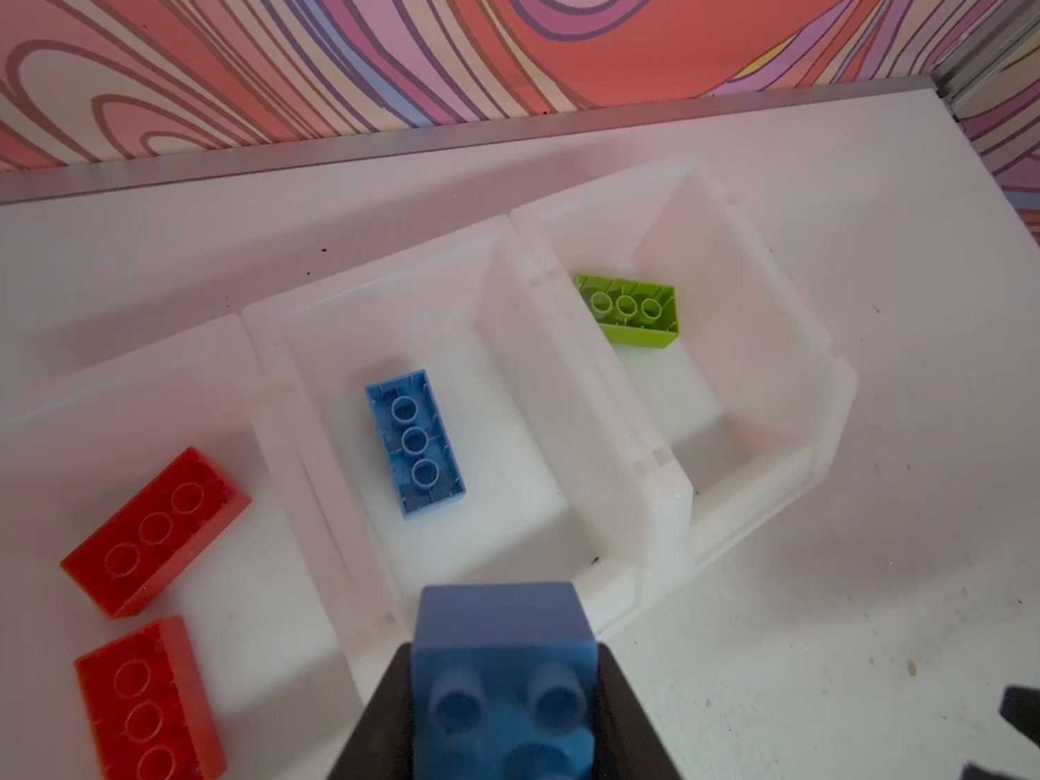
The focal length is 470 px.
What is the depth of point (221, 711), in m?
0.21
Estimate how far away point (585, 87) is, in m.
0.37
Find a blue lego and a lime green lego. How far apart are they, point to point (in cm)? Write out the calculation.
Blue lego: at (502, 647), depth ≈ 7.5 cm
Lime green lego: at (632, 309), depth ≈ 28.5 cm
Gap in the image plane ≈ 12.1 cm
Depth gap = 28.5 - 7.5 = 21.0 cm
Total distance = √(gap in the image plane² + depth gap²) = √(12.1² + 21.0²) = 24.2 cm
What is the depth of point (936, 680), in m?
0.27
